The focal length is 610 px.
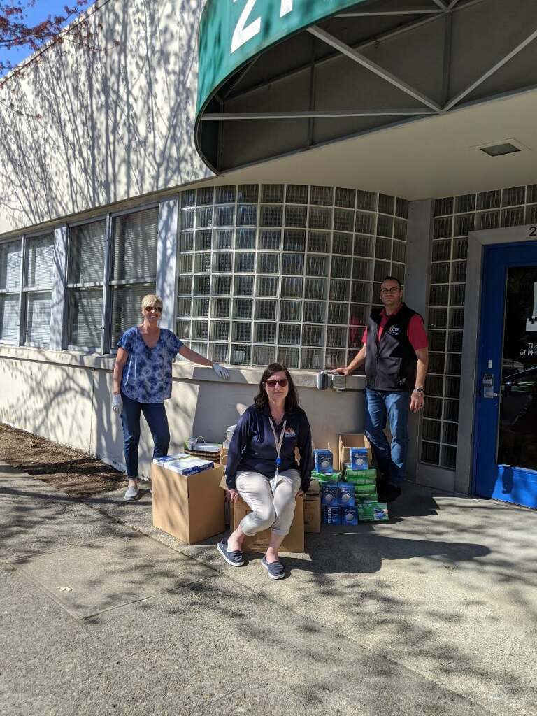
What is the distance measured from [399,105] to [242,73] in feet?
6.07

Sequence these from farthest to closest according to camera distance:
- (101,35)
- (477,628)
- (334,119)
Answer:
1. (101,35)
2. (334,119)
3. (477,628)

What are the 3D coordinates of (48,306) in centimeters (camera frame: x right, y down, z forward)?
(-325, -76, 908)

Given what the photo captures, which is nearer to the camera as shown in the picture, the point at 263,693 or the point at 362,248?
the point at 263,693

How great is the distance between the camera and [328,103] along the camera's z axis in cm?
511

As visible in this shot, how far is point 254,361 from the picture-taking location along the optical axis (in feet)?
19.7

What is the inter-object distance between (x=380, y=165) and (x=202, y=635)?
3872 millimetres

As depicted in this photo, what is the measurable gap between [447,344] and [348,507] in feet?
6.60

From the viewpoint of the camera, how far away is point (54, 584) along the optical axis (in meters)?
3.86

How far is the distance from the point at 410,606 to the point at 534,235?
3.43 m

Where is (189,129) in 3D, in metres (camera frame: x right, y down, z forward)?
(-0.80, -2.30, 6.16)

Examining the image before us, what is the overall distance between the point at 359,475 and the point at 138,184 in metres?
4.05

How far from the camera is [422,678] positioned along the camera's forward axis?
2906 mm

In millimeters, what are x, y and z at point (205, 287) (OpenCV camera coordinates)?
(-644, -722, 6254)

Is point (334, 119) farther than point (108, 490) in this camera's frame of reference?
No

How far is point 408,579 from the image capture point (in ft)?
13.2

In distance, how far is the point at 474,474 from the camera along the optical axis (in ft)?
19.1

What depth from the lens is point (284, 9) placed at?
11.8ft

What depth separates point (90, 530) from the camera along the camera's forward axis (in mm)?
4918

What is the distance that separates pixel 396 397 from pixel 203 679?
325cm

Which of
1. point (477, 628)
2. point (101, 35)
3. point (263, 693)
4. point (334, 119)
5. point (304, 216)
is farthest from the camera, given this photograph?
point (101, 35)

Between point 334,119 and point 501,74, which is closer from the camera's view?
point 501,74

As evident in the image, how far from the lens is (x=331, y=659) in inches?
120
